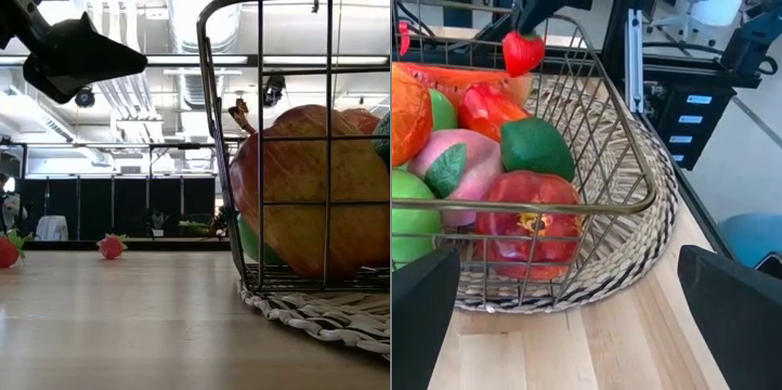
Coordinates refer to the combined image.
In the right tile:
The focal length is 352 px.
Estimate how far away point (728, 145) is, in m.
2.004
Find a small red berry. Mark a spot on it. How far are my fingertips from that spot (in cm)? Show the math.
Where the fingertips would meet: pixel (571, 259), depth: about 11.0 cm
Small red berry: pixel (522, 49), depth: about 31.7 cm
Ahead = object depth - fingertip depth = 31.7 - 11.0 = 20.7 cm
Right of the fingertips: about -2.5 cm
Down from the fingertips: about -15.4 cm
Distance = sqrt(ahead^2 + right^2 + down^2) = sqrt(20.7^2 + (-2.5)^2 + (-15.4)^2) = 25.9 cm
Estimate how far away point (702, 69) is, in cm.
60.3
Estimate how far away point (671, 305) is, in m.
0.275
